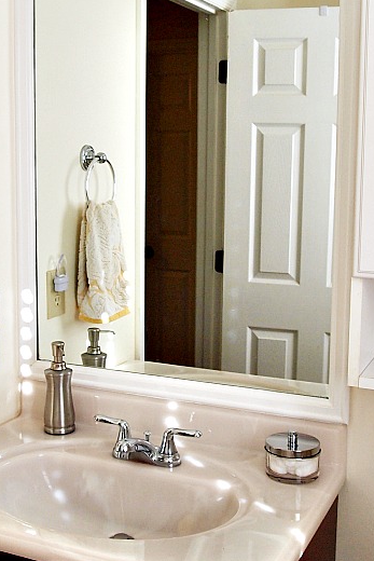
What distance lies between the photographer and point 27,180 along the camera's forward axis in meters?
1.87

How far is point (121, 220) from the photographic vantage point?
1.83 metres

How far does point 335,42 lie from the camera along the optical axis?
5.11 feet

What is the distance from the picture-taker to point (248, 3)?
63.8 inches

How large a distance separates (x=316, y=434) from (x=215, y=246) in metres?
0.43

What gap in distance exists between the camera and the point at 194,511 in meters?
1.55

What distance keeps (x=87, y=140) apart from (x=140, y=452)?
708 mm

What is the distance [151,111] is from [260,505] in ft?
2.77

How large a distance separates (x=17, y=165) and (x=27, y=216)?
12cm

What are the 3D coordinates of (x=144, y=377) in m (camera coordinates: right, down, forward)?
(-0.09, 0.21, 1.81)

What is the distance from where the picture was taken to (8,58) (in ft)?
5.99

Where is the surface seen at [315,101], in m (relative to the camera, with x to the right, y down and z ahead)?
(0.25, -0.35, 1.59)

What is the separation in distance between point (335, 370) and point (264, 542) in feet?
1.41

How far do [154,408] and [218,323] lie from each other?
0.79 ft

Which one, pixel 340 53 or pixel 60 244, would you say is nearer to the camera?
pixel 340 53

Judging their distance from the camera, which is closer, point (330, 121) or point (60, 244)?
point (330, 121)

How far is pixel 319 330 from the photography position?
5.40ft

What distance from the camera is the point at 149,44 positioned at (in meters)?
1.73

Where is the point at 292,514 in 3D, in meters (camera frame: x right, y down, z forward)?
(0.18, 0.40, 1.41)

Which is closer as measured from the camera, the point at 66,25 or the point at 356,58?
the point at 356,58

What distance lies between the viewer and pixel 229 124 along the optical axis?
1671 millimetres
